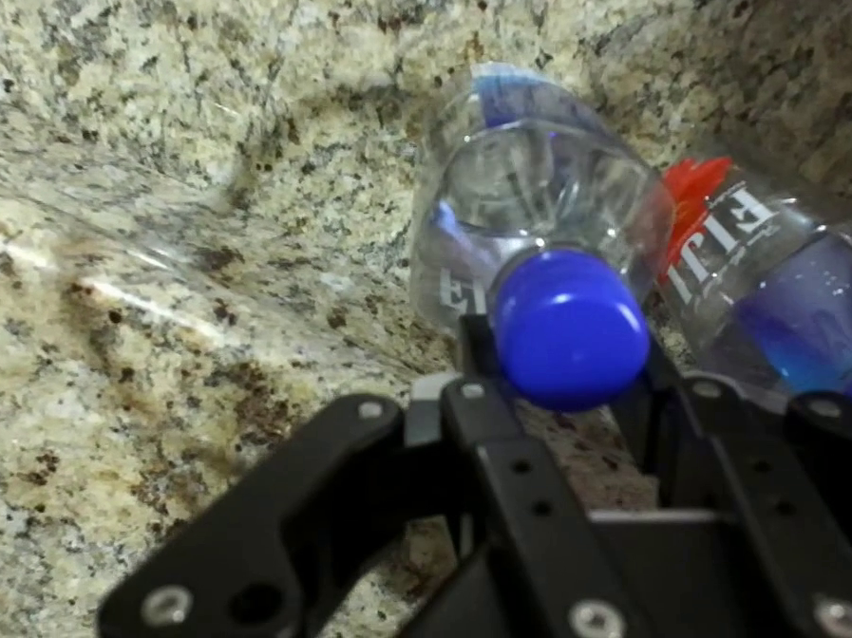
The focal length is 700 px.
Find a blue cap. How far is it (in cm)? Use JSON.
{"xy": [570, 330], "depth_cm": 13.5}
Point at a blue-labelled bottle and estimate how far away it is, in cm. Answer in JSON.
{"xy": [810, 307], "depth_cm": 17.9}
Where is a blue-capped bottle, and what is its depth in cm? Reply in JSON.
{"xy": [544, 209], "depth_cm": 16.9}
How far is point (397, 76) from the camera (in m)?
0.293
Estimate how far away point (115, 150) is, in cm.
31.3
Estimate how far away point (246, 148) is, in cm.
30.9
